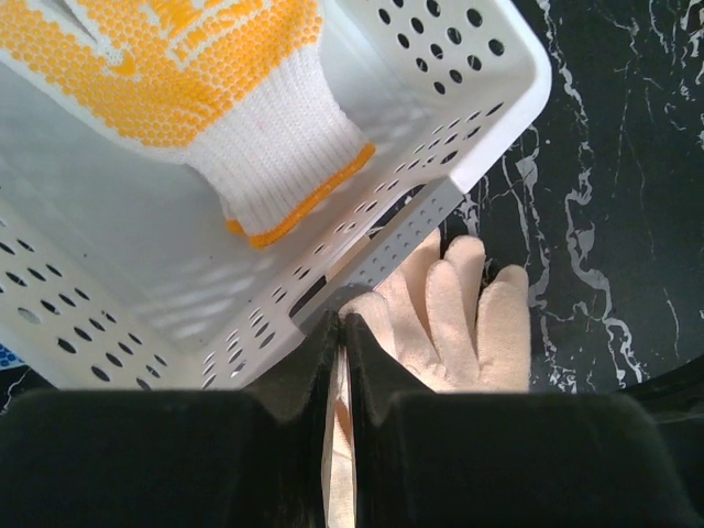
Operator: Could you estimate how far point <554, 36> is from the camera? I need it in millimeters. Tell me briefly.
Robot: In camera coordinates, point <554, 36> has a depth of 262 mm.
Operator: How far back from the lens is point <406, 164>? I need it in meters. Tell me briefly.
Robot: The z-distance from the camera to point <406, 164> is 0.214 m.
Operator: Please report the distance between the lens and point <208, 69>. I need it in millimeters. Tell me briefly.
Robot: In camera coordinates, point <208, 69> has a depth of 190 mm.
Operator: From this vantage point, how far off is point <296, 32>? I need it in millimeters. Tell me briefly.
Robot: Looking through the camera, point <296, 32> is about 194 mm away.
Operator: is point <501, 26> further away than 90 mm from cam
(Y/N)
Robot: Y
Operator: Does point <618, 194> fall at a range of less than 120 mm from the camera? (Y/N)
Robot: N
